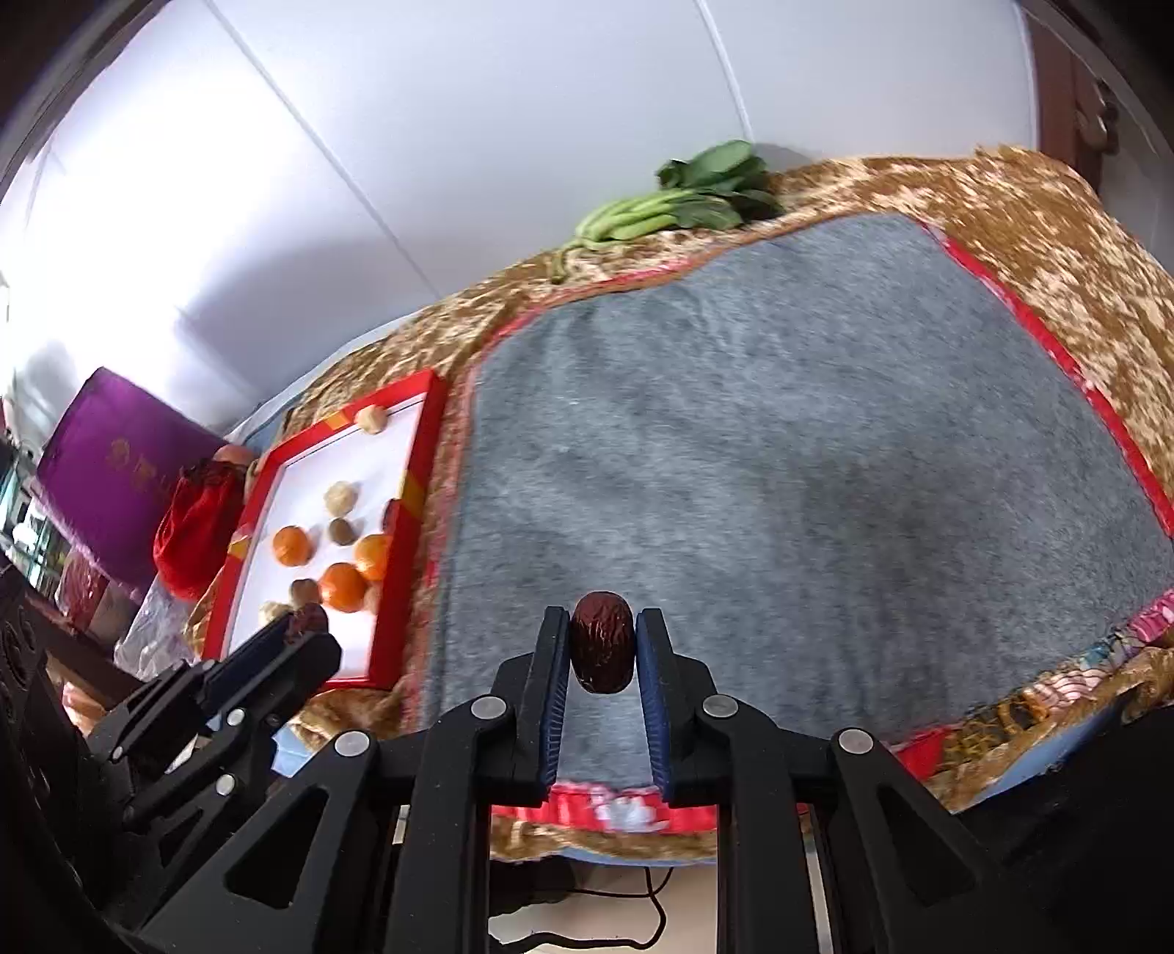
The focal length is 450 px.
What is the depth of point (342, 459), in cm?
38.2
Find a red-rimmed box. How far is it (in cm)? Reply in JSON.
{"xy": [381, 488], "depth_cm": 32.9}
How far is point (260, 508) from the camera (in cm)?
39.2
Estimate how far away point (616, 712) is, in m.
0.17
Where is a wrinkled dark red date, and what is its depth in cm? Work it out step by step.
Location: (601, 637)
Edges: (602, 591), (602, 693)
Size in the image = 693 − 591 = 102 px
Actual size ≈ 2.7 cm
Distance from the camera = focal length × actual size ÷ size in the image = 450 × 2.7 ÷ 102 = 11.9 cm
